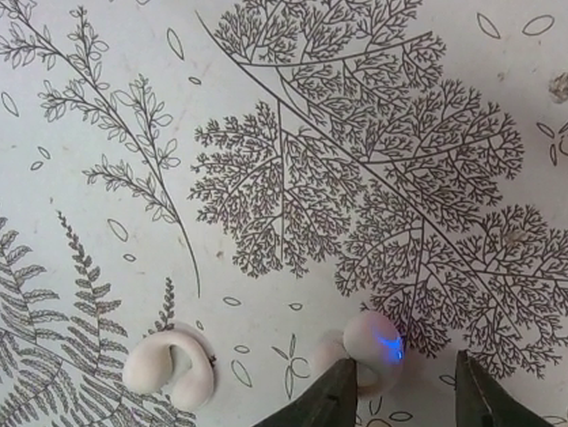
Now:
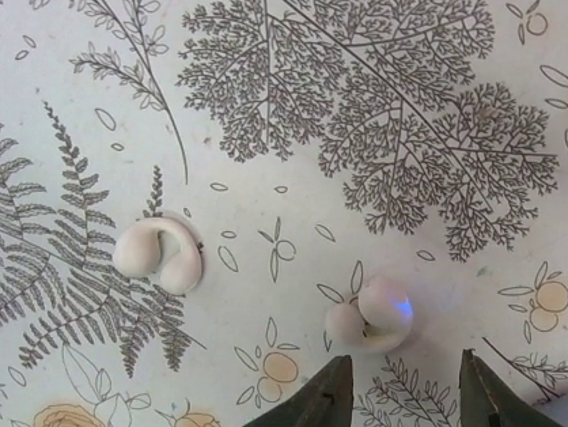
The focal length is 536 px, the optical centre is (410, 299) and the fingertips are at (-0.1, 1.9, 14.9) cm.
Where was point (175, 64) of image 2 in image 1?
[188, 178]
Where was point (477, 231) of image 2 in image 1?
[505, 358]
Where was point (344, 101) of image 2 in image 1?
[362, 219]
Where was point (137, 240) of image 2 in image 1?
[148, 357]
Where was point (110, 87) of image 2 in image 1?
[122, 199]
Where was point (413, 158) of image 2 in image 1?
[436, 280]
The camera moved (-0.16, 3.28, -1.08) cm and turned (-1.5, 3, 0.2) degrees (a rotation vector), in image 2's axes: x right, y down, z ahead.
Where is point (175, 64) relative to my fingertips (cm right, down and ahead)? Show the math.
Match in image 1: (188, 178)
Lens distortion: small
With the camera's turn undone = (188, 178) rotated by (1.5, -3, -0.2) degrees = (152, 161)
Parallax in y = 161 − 64 = 97 px
Pixels from centre = 161 − 299 = -138 px
Depth = (focal length × move down − pixels from centre × move ahead) ÷ parallax = (536 × 3.28 − (-138) × (-1.08)) ÷ 97 = (1758.08 − 149.04) ÷ 97 = 1609.04 ÷ 97 = 16.6 cm
Right of the camera ≈ -7.4 cm
Down from the camera ≈ -7.4 cm
Offset = (right, down, depth) − fingertips = (-7.4, -7.4, 16.6) − (-0.1, 1.9, 14.9) = (-7.3, -9.3, 1.7) cm
Between the fingers? no
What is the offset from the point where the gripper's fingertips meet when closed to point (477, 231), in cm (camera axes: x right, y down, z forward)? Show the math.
Match in image 1: (505, 358)
Lens distortion: small
With the camera's turn undone = (505, 358) rotated by (1.5, -3, -0.2) degrees = (476, 343)
Parallax in y = 343 − 231 = 112 px
Pixels from centre = 343 − 299 = 44 px
Depth = (focal length × move down − pixels from centre × move ahead) ÷ parallax = (536 × 3.28 − 44 × (-1.08)) ÷ 112 = (1758.08 − (-47.52)) ÷ 112 = 1805.6 ÷ 112 = 16.1 cm
Right of the camera = (x − centre x) × depth ÷ focal length = (477 − 410) × 16.1 ÷ 536 = 2.0 cm
Down from the camera = (y − centre y) × depth ÷ focal length = (231 − 299) × 16.1 ÷ 536 = -2.0 cm
Offset = (right, down, depth) − fingertips = (2.0, -2.0, 16.1) − (-0.1, 1.9, 14.9) = (2.1, -3.9, 1.2) cm
Between the fingers? no
